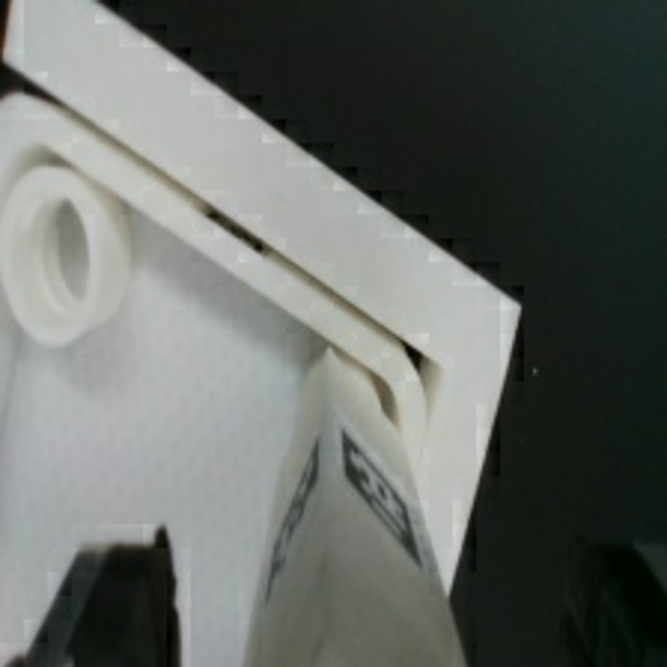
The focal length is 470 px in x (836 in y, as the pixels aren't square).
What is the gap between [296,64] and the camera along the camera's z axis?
176 millimetres

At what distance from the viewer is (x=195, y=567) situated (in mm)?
190

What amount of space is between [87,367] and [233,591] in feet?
0.247

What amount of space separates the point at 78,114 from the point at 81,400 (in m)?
0.065

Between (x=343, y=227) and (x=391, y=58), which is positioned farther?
(x=391, y=58)

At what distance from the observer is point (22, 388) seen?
0.597 ft

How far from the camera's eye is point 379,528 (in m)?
0.095

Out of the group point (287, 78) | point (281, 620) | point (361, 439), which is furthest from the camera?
point (287, 78)

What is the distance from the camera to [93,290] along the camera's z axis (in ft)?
0.506

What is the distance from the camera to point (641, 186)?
18.3 cm

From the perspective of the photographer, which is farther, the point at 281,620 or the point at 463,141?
the point at 463,141

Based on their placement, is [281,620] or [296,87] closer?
[281,620]

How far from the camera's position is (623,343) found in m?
0.188

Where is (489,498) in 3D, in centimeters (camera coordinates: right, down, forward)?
(6.2, 3.9, 19.2)

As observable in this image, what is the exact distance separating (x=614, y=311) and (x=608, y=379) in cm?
1.6

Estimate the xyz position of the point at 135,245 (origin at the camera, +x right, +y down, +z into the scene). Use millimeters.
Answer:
(-76, -18, 178)

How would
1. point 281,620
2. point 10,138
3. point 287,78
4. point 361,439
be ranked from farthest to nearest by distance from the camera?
point 287,78
point 10,138
point 361,439
point 281,620

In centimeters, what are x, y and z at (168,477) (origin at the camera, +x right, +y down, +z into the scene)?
(-6.7, 3.3, 18.6)

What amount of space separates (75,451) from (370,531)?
144 millimetres

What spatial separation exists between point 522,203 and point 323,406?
0.329 feet

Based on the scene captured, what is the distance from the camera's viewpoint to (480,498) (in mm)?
192

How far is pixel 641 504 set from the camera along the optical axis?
0.194m
